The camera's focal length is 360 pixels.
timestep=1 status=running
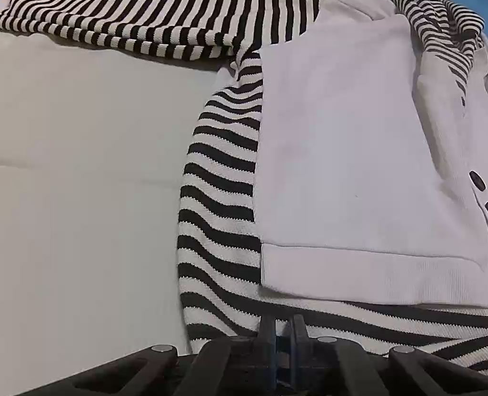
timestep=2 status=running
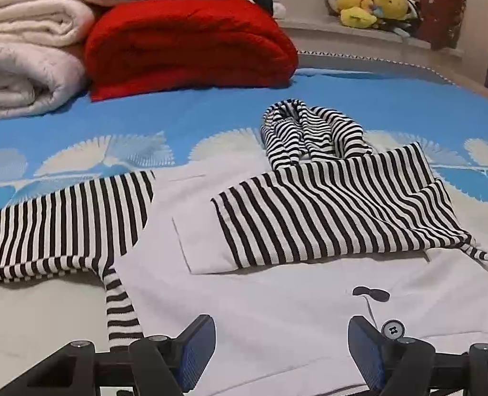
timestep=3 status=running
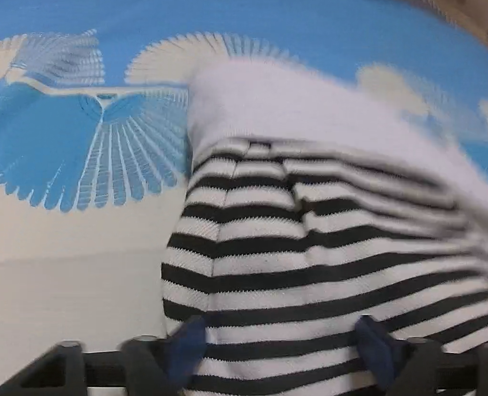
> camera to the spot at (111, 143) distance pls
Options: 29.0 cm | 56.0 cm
29.0 cm
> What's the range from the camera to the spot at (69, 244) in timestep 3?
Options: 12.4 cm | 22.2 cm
22.2 cm
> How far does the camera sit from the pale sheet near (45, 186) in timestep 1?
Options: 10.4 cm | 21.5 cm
21.5 cm
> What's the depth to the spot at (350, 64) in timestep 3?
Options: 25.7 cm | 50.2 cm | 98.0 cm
50.2 cm
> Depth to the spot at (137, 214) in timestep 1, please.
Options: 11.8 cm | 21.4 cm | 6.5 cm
21.4 cm
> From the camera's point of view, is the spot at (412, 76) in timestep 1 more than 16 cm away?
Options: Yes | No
Yes
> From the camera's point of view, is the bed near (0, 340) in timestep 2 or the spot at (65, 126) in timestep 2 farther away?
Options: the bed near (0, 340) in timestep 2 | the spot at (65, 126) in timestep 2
the spot at (65, 126) in timestep 2
